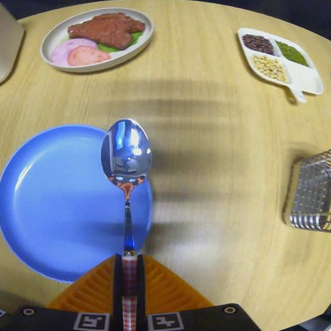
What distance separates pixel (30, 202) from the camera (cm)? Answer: 24.1
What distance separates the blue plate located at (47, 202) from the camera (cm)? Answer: 24.3
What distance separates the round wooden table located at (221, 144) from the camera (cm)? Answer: 27.4
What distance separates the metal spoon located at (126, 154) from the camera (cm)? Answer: 15.1
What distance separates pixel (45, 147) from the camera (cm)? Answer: 25.4
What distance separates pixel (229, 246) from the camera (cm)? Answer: 24.2
